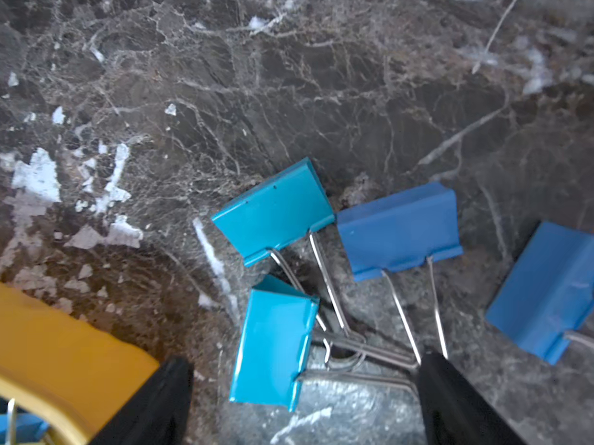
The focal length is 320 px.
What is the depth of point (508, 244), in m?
0.152
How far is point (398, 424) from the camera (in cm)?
16.2
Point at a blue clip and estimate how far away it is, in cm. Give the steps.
Pixel: (564, 267)
Edge pixels: (516, 343), (588, 234)
Apparent size = √((588 − 516)² + (343 − 234)²) = 131 px
True size ≈ 5.0 cm
Distance = focal length × true size / apparent size = 320 × 5.0 / 131 = 12.2 cm
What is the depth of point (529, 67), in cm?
14.9
